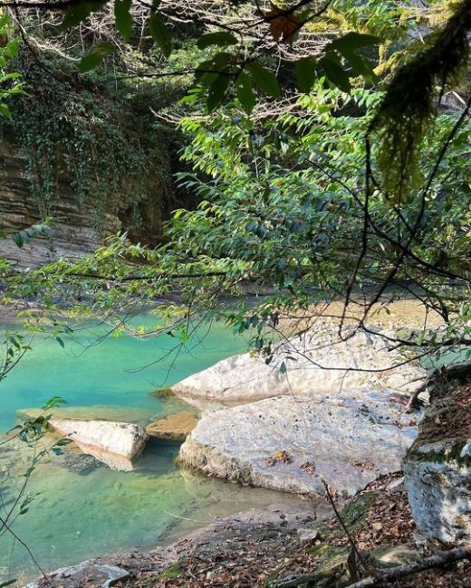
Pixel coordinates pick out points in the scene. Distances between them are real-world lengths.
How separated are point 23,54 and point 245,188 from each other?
8.85 m

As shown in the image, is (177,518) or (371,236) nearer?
(371,236)

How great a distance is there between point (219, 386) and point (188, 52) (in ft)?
21.5

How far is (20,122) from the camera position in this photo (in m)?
11.0

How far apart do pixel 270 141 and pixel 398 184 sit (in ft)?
5.89

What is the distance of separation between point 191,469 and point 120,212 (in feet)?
30.7

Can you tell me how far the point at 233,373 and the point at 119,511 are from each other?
301 cm

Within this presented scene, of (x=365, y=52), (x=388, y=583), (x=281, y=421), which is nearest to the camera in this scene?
(x=388, y=583)

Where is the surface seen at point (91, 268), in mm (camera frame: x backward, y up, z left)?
(-3383, 179, 1003)

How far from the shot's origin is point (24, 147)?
11352mm

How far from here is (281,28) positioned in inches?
41.1

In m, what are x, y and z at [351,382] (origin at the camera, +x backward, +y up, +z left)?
(-6.71, -1.22, -1.60)

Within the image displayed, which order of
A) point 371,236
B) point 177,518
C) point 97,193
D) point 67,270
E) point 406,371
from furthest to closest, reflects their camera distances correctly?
point 97,193
point 406,371
point 177,518
point 67,270
point 371,236

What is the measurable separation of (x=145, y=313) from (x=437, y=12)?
788cm

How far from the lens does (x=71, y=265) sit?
134 inches

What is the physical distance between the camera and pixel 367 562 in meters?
2.39

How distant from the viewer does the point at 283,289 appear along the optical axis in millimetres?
3375

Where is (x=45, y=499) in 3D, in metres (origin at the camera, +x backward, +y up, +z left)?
(-4.57, -1.93, 1.78)

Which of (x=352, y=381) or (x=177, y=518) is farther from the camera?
(x=352, y=381)

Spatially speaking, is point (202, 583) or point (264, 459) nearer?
point (202, 583)

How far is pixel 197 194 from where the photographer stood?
12.0 feet

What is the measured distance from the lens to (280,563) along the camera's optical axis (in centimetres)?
311

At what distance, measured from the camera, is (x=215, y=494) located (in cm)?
459
